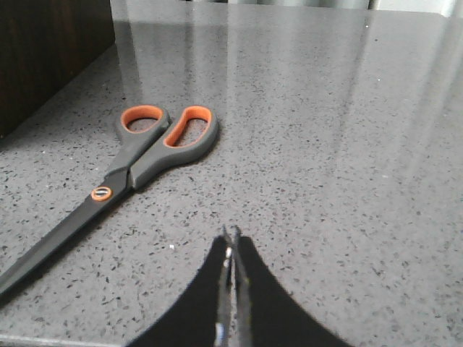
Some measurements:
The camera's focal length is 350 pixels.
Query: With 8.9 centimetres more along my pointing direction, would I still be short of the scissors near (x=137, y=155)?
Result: yep
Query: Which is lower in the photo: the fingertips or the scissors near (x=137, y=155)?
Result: the fingertips
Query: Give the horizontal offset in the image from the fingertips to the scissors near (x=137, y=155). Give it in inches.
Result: left 2.4 inches
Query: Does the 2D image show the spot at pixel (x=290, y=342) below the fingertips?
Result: yep
